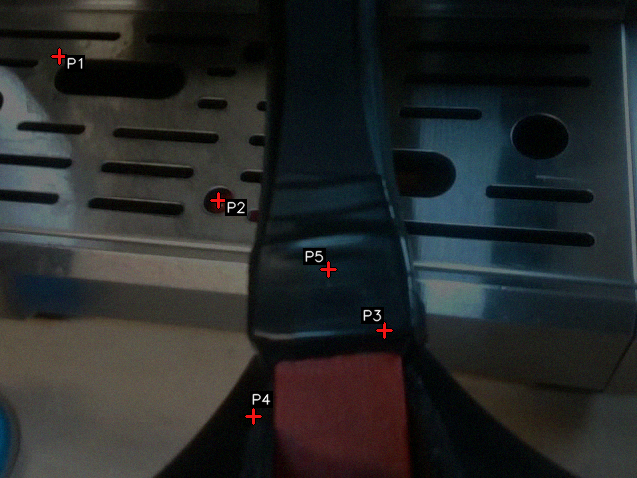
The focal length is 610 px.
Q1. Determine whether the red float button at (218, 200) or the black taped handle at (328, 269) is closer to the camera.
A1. the black taped handle

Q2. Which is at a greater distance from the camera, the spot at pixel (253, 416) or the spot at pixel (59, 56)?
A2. the spot at pixel (59, 56)

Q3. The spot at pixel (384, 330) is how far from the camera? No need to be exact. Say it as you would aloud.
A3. nine centimetres

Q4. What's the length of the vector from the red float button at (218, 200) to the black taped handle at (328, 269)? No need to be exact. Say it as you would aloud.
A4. fourteen centimetres

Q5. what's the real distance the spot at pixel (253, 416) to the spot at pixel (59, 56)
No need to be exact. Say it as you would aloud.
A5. twenty-three centimetres

